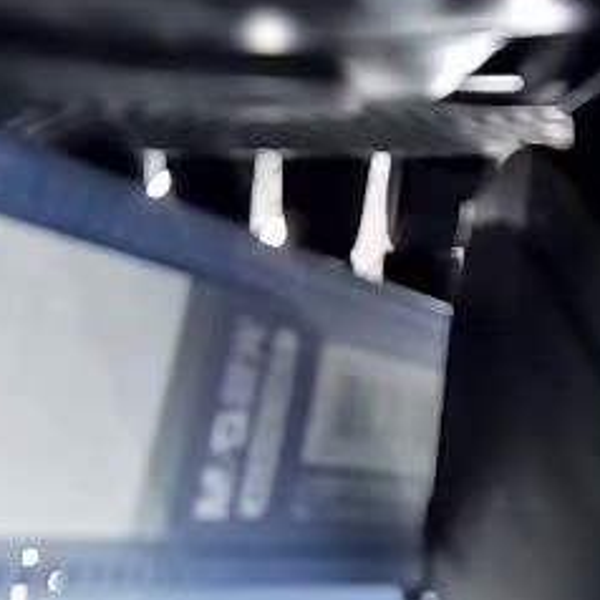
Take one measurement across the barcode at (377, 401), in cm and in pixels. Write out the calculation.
Actual span ≈ 1.4 cm
Edge pixels: (366, 471), (385, 356)
Span in pixels = sqrt((385 - 366)^2 + (471 - 356)^2) = 117 px
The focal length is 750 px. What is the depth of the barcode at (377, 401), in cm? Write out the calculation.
Depth = focal length * actual span / span in pixels = 750 * 1.4 / 117 = 9.0 cm
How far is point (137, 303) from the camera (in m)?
0.078
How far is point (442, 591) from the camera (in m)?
0.078
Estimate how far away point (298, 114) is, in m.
0.062
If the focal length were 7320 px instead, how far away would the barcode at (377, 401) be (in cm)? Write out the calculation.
Depth = focal length * actual span / span in pixels = 7320 * 1.4 / 117 = 87.6 cm
